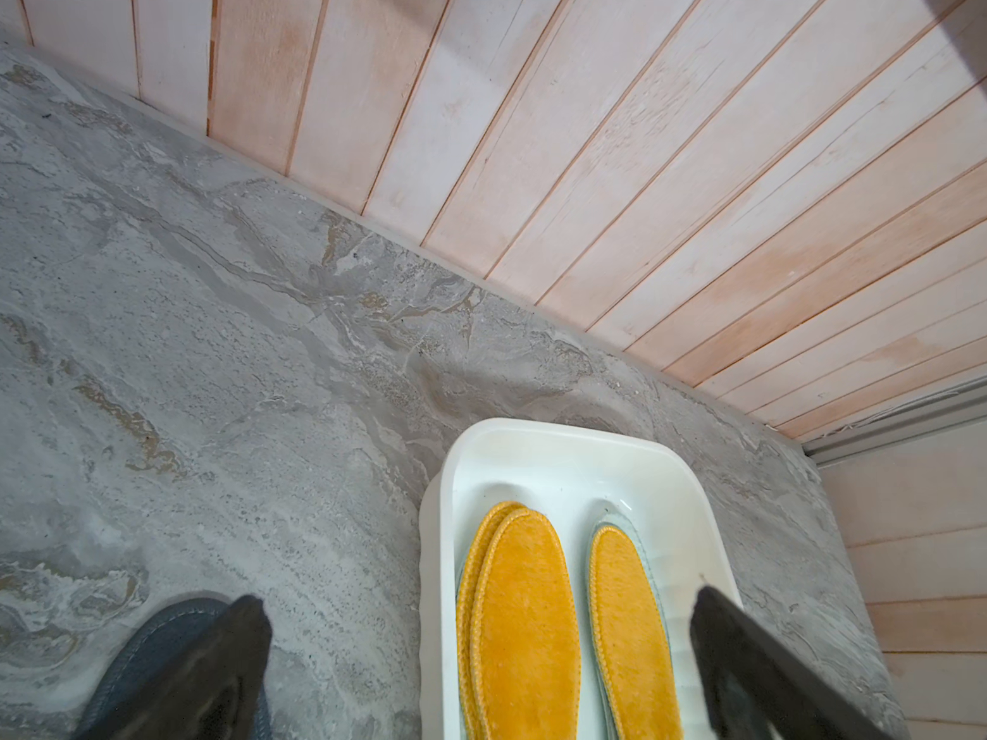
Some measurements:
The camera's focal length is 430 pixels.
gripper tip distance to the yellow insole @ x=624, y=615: 0.270 metres
